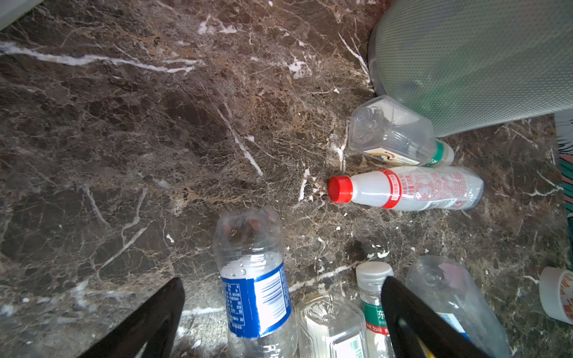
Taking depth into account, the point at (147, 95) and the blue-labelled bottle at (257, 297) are 20.4 cm apart.
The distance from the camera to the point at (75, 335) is 16.2 cm.
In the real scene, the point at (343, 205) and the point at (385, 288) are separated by 17.5 cm, point to point.
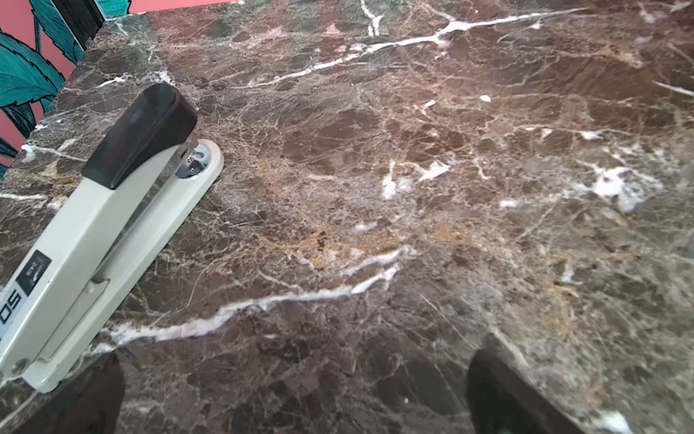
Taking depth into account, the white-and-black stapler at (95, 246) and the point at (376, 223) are 14.6 cm apart.
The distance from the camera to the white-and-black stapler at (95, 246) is 15.8 cm.
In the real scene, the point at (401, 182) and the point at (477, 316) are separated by 7.7 cm, point to point.
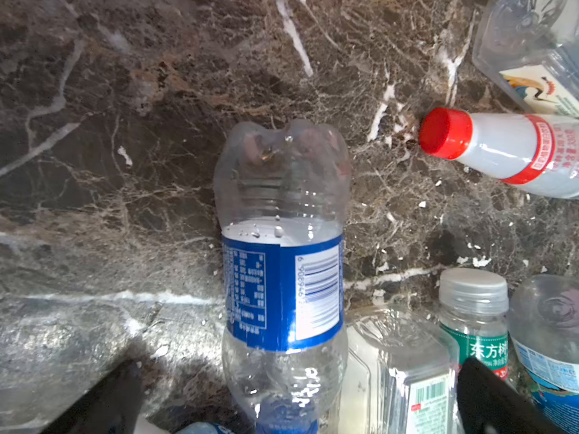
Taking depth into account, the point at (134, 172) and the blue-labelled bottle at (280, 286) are 9.0 cm apart.
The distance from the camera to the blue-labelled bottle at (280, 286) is 13.2 cm.
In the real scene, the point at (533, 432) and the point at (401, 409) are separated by 10.7 cm, point to point.
